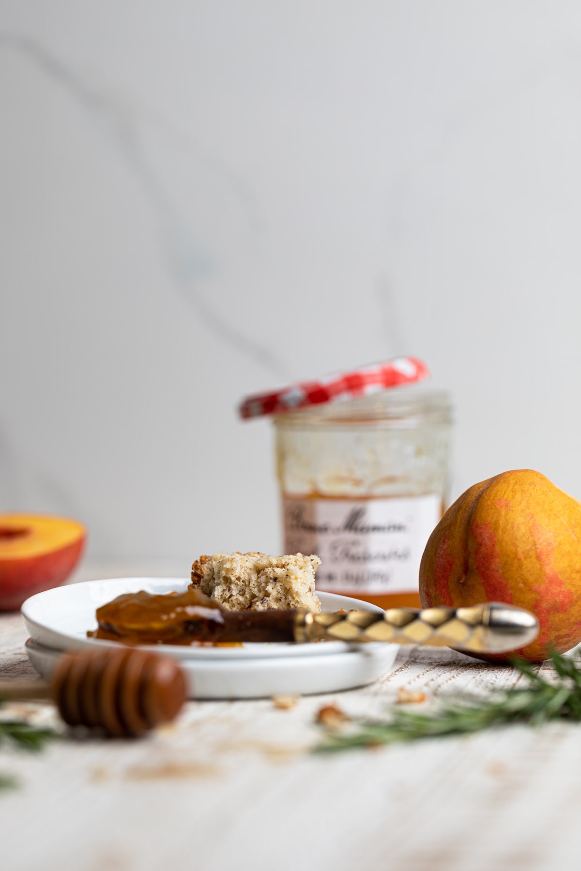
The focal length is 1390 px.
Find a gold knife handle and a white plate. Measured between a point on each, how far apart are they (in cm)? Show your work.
Gold knife handle: at (425, 626), depth ≈ 45.7 cm
White plate: at (207, 664), depth ≈ 44.9 cm
Difference across the image ≈ 7.2 cm
Depth difference = 45.7 - 44.9 = 0.8 cm
Distance = sqrt(difference across the image^2 + depth difference^2) = sqrt(7.2^2 + 0.8^2) = 7.2 cm
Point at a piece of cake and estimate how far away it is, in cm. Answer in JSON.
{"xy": [258, 581], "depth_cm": 51.3}
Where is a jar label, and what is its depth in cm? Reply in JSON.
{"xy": [363, 540], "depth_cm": 64.0}
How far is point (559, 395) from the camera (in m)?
0.845
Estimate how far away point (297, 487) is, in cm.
67.7
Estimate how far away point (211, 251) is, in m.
0.881
